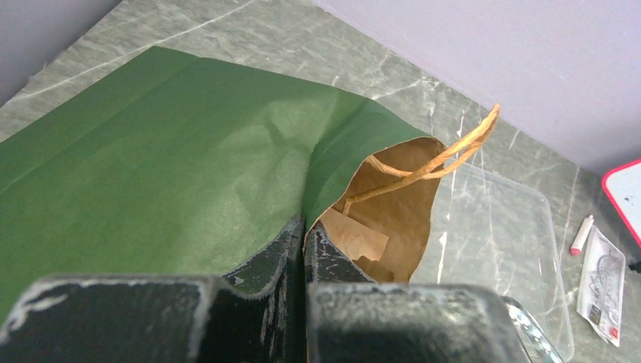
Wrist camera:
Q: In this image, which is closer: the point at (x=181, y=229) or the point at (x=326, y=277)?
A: The closer one is the point at (x=326, y=277).
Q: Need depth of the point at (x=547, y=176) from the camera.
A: I'd say 57.5 centimetres.
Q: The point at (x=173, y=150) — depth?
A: Approximately 27.4 centimetres.
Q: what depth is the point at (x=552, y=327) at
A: Roughly 44.6 centimetres from the viewpoint.
